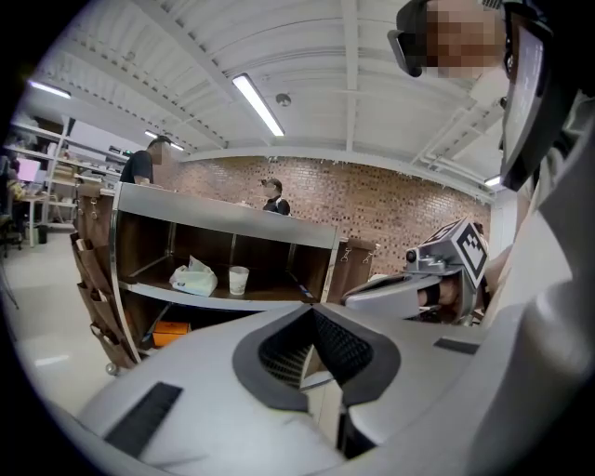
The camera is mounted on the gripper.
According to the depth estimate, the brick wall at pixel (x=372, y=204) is 2186 millimeters from the camera.
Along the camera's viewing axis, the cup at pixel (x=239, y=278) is 464 millimeters out.
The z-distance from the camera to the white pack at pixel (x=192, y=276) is 401 millimeters.
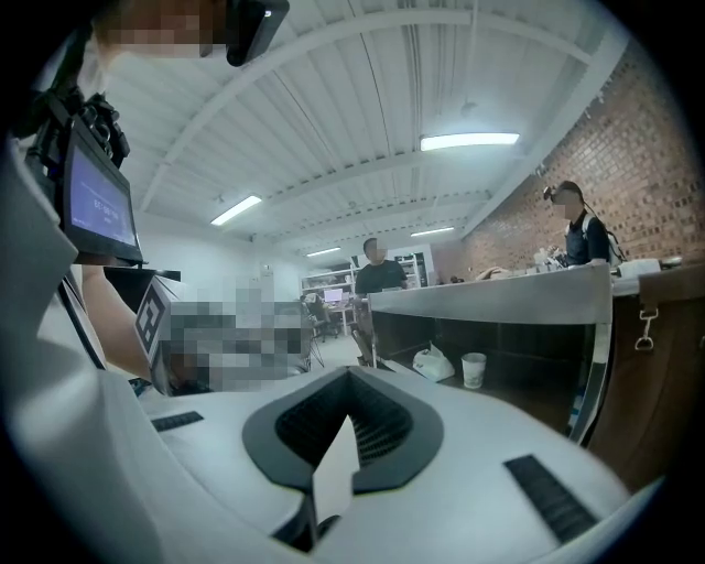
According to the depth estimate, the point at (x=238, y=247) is 3421 millimeters from the camera.
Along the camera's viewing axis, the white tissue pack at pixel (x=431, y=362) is 500 millimeters out.
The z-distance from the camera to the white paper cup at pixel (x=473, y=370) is 354 millimeters.
